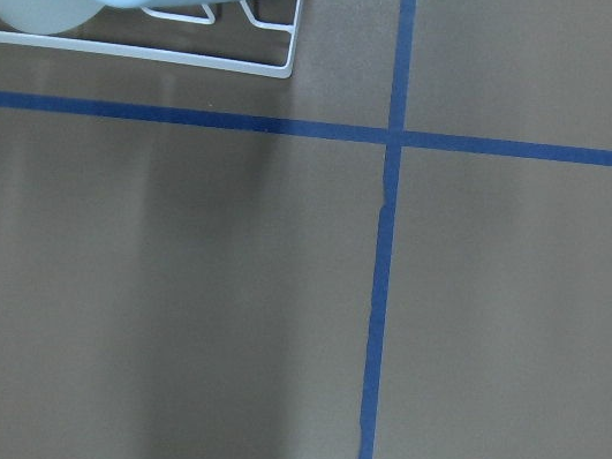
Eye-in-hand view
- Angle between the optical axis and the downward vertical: 7 degrees
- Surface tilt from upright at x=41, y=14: 13 degrees
